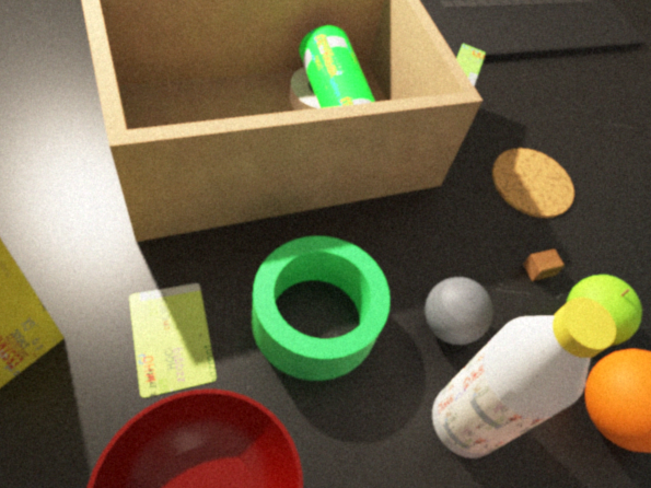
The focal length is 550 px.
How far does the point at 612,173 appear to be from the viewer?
2.020 feet

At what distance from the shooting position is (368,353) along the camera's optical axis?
0.455 metres

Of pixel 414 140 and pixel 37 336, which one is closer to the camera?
pixel 37 336

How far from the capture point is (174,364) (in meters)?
0.431

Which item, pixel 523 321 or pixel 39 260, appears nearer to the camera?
pixel 523 321

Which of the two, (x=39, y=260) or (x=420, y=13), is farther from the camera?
(x=420, y=13)

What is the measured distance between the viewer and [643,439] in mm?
392

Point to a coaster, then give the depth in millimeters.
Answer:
[533,183], 583 millimeters

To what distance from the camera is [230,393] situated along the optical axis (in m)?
0.387

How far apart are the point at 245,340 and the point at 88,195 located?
0.195 metres

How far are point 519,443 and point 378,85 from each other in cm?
41.2

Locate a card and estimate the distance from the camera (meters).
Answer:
(171, 339), 0.441 meters

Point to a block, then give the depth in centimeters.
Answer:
(543, 265), 50.5 centimeters

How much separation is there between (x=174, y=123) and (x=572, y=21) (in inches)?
22.80

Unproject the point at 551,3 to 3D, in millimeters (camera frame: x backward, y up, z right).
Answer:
(-773, 353, 332)

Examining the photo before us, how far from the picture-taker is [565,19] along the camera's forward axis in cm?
75.7

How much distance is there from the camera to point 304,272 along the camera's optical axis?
1.550 feet

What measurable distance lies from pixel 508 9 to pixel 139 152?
0.585 m

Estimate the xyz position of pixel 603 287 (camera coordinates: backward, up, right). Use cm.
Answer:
(-45.6, -3.8, 24.2)

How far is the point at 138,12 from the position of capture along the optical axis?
51.4cm
